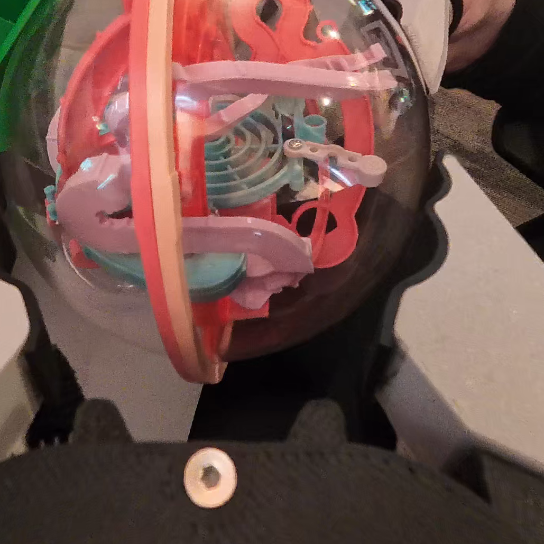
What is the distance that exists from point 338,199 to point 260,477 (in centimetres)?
7.4

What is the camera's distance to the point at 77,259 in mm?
110

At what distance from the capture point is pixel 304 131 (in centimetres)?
10.6

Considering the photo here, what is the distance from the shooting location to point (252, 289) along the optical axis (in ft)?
0.380

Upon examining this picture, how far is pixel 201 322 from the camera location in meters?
0.113

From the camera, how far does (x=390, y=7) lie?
0.526ft

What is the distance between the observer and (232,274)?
10.8 cm

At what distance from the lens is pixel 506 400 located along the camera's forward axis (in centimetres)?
7.1

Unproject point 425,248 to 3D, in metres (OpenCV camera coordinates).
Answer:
(0.033, -0.006, 0.101)

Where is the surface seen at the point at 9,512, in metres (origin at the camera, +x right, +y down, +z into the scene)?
(-0.029, 0.026, 0.049)

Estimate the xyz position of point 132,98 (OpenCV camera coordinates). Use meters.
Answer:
(-0.029, -0.036, 0.080)

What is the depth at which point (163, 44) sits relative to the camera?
0.264ft

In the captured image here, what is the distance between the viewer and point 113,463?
5.4cm
